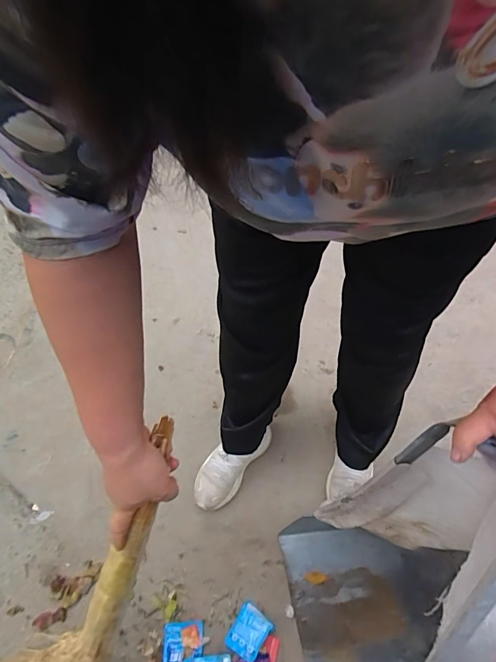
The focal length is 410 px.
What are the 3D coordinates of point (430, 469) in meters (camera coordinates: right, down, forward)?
(0.236, 0.178, 0.523)

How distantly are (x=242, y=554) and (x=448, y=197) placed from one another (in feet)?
2.769

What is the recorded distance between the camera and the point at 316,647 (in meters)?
0.753

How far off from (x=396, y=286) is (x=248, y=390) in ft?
1.068

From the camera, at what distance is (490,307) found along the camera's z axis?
1.464 m

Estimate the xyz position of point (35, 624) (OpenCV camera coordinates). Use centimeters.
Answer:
(-40.2, 55.5, 77.0)

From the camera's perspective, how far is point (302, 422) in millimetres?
1096

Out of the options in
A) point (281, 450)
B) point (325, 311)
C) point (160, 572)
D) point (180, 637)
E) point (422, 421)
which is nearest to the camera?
point (180, 637)

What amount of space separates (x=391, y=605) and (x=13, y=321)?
129.5cm

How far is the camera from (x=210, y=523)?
897mm

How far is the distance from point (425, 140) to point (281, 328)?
20.37 inches

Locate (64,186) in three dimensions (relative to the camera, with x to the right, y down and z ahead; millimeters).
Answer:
(-125, -98, 276)

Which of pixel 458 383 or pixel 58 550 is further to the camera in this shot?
pixel 458 383

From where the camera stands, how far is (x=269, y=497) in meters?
0.945

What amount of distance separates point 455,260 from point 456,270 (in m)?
0.014

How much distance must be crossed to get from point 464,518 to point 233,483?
0.510 meters

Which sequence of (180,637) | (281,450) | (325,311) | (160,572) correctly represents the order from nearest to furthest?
(180,637) < (160,572) < (281,450) < (325,311)

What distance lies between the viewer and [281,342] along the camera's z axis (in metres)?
0.715

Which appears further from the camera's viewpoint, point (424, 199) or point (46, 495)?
point (46, 495)

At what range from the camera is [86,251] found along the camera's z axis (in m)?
0.327

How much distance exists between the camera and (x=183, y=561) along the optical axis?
843mm

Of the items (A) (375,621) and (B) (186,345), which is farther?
(B) (186,345)

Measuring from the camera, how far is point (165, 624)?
76.3 centimetres
